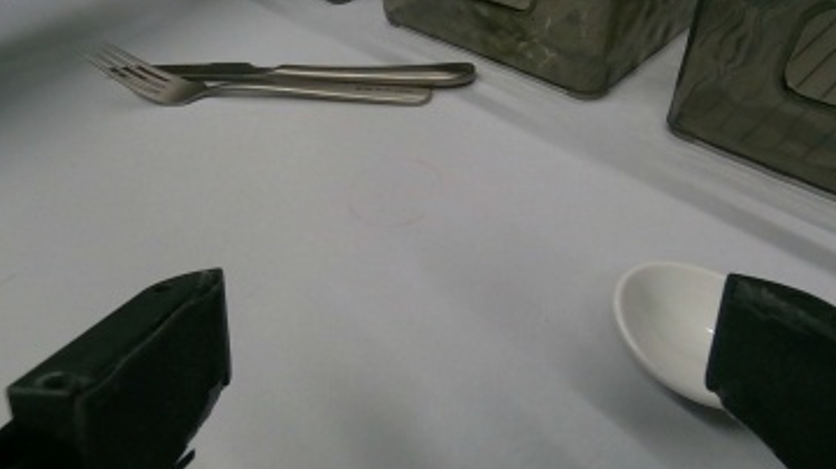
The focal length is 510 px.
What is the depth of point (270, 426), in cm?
14.8
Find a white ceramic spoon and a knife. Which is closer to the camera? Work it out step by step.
White ceramic spoon: at (667, 293), depth ≈ 14.4 cm
Knife: at (444, 75), depth ≈ 24.4 cm
Compare the depths: 14.4 < 24.4
Closer to the camera: white ceramic spoon
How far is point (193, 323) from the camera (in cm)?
7.2
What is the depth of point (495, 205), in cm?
19.2
